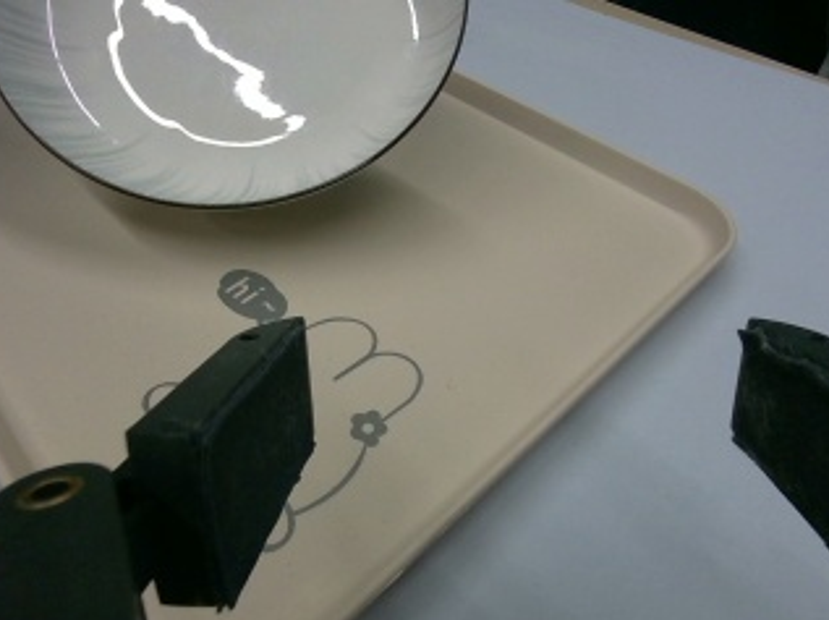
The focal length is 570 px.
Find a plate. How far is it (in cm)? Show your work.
Position in the image: (215, 103)
Edges: (9, 103), (430, 103)
Size in pixels = 430 - 9 = 421 px
Physical size ≈ 16.2 cm
Distance from the camera = focal length * physical size / size in pixels = 570 * 16.2 / 421 = 21.9 cm
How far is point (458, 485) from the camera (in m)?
0.16
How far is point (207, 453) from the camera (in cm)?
6.4
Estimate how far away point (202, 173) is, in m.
0.23
